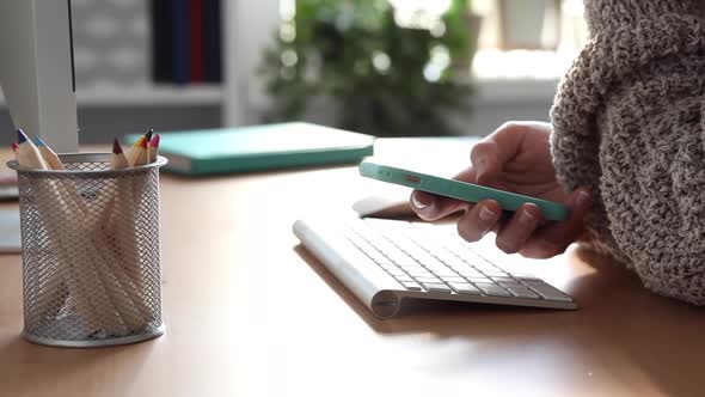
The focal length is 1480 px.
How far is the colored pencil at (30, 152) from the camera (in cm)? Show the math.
Edge pixels: (19, 129), (39, 170)
True size across the view ≈ 2.6 cm
Size in pixels = √((39 - 19)² + (170 - 129)²) = 46 px
Distance = focal length · true size / size in pixels = 1480 · 2.6 / 46 = 83.7 cm
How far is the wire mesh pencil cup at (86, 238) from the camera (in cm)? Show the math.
Edge pixels: (86, 152), (86, 346)
True size across the view ≈ 10.9 cm
Size in pixels = 346 - 152 = 194 px
Distance = focal length · true size / size in pixels = 1480 · 10.9 / 194 = 83.2 cm
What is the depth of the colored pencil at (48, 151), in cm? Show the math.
Edge pixels: (37, 136), (56, 169)
True size across the view ≈ 2.3 cm
Size in pixels = √((56 - 37)² + (169 - 136)²) = 38 px
Distance = focal length · true size / size in pixels = 1480 · 2.3 / 38 = 89.6 cm
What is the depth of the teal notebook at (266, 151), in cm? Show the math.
Edge pixels: (165, 156), (375, 139)
True size across the view ≈ 22.3 cm
Size in pixels = √((375 - 165)² + (156 - 139)²) = 211 px
Distance = focal length · true size / size in pixels = 1480 · 22.3 / 211 = 156.4 cm
